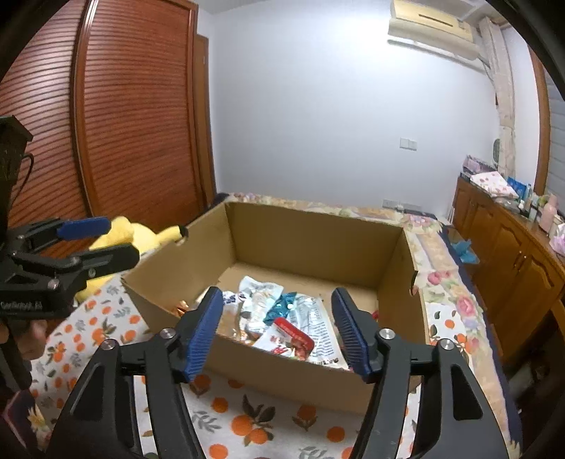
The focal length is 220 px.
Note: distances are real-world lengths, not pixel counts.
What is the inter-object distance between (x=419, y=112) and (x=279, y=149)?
54.40 inches

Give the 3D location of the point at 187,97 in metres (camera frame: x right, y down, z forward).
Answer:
(-0.498, -0.766, 0.973)

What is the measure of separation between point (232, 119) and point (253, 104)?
0.276m

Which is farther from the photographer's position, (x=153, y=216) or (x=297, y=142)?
(x=297, y=142)

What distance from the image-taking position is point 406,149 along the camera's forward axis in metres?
1.592

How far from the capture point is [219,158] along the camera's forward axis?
2.194 metres

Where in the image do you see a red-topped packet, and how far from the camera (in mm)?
(293, 337), 235 mm

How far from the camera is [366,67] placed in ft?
4.407

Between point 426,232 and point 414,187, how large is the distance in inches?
36.40

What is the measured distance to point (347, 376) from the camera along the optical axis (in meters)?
0.120

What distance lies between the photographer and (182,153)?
3.488 ft

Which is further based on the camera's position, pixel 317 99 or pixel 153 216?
pixel 317 99

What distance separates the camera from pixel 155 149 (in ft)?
2.885

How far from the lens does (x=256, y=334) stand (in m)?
0.256

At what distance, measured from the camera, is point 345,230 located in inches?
12.62

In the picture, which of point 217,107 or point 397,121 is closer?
point 397,121

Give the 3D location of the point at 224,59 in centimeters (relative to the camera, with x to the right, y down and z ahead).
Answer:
(-51.7, -174.4, 161.6)

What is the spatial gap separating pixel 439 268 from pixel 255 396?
94.3 centimetres
